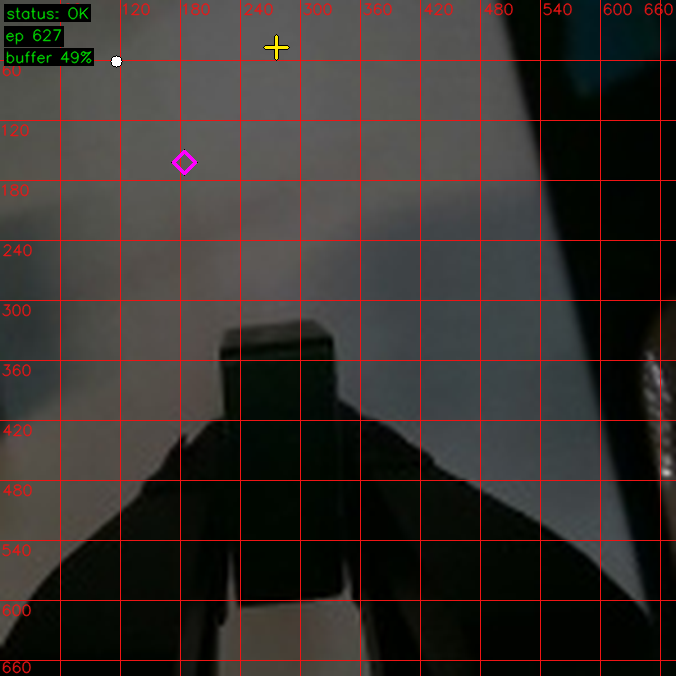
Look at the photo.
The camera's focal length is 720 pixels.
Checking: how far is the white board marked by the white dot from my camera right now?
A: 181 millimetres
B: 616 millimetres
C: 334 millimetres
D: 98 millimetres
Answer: A
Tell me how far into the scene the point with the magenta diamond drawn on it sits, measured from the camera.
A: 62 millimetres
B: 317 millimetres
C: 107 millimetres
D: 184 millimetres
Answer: D
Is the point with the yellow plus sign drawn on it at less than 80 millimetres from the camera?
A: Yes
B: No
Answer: B
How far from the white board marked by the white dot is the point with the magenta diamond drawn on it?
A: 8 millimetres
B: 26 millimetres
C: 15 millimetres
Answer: B
